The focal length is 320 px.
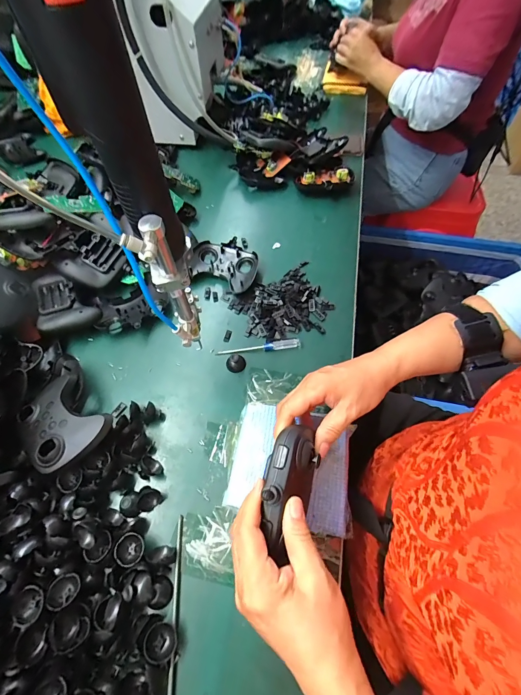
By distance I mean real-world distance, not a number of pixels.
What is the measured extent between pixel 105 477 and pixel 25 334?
9.19 inches

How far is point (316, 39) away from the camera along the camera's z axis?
1087 millimetres

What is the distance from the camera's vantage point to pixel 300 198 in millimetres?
636

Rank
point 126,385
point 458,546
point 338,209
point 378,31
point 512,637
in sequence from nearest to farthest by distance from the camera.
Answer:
point 512,637 < point 458,546 < point 126,385 < point 338,209 < point 378,31

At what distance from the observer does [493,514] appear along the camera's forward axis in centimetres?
19.4

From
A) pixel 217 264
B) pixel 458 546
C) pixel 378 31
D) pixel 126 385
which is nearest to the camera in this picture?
pixel 458 546

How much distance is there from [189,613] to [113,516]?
123mm

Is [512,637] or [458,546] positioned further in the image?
[458,546]

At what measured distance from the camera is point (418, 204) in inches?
41.16

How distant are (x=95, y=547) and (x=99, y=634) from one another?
0.225 feet

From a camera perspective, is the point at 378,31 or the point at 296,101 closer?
the point at 296,101

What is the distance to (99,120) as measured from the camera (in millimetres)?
172

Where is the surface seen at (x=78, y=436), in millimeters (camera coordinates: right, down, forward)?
(-204, 99, 359)

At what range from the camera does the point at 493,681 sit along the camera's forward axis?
0.160m

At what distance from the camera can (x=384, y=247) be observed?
44.82 inches

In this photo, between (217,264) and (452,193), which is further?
(452,193)

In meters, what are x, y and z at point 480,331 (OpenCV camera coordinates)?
(0.218, -0.015, 0.318)

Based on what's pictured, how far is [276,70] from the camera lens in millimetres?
916

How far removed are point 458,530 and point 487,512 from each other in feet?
0.091

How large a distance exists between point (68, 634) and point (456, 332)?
0.451 m

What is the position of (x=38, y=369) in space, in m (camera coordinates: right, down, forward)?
(-0.298, 0.029, 0.430)

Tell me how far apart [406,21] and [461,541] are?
1.222 m

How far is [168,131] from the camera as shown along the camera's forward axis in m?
0.714
